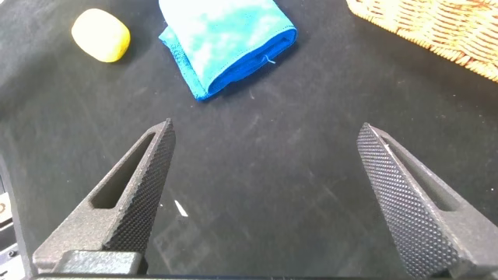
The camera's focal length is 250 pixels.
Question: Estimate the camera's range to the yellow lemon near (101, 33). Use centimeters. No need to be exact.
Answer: Around 33cm

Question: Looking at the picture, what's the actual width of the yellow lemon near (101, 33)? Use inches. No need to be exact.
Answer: Around 3in

